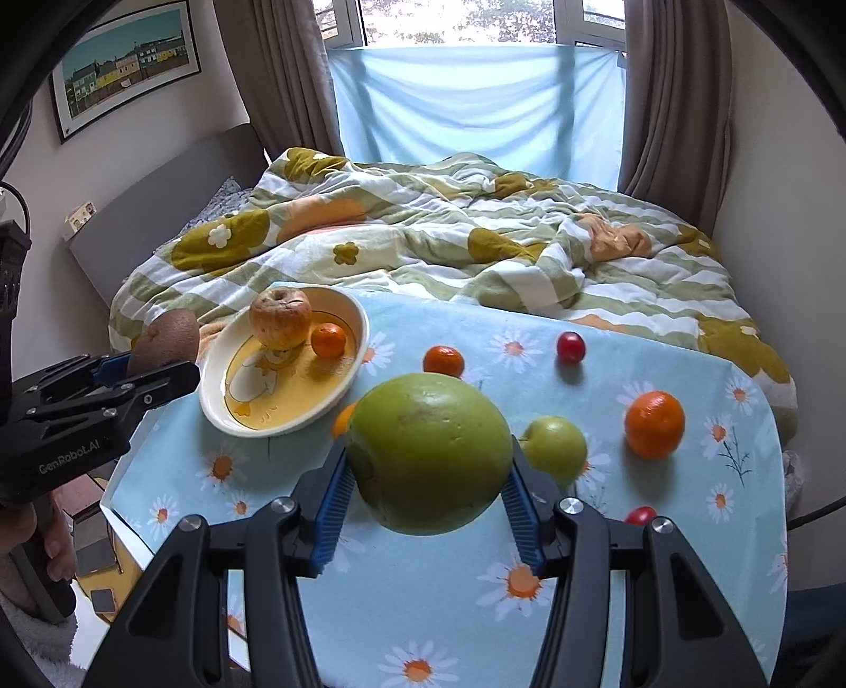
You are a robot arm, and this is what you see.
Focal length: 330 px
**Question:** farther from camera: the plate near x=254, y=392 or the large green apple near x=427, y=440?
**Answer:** It's the plate.

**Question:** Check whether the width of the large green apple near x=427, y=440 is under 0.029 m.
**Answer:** no

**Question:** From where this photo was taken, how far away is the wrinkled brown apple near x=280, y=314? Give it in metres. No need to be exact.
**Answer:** 0.30 m from the camera.

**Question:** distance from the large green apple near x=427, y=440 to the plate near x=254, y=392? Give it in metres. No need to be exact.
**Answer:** It comes to 0.30 m.

